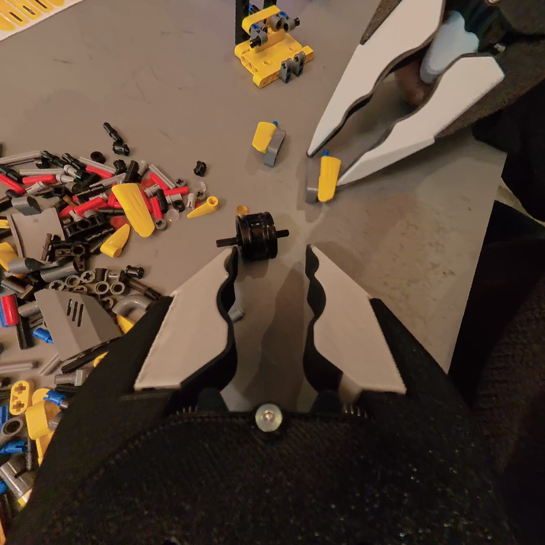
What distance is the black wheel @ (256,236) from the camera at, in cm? 13.3 centimeters.
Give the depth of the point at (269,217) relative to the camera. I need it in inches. 5.4 inches.
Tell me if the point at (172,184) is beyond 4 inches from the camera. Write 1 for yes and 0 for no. 1
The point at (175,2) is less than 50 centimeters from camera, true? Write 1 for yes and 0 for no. 1
